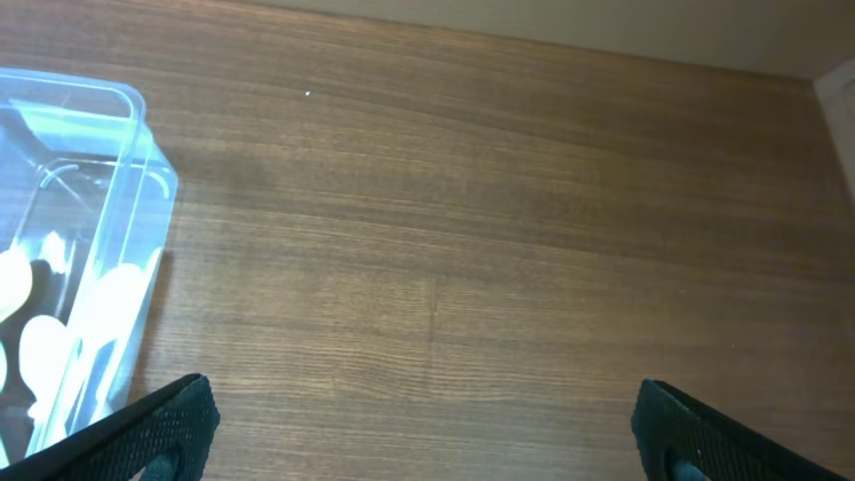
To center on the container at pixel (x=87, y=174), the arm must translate left.
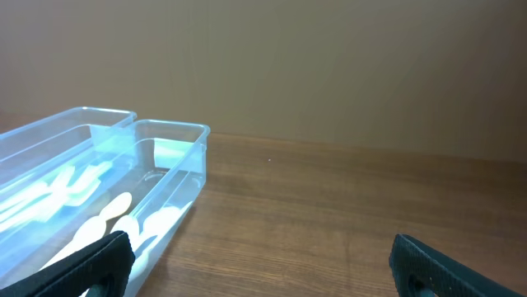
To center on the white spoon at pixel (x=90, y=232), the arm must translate left.
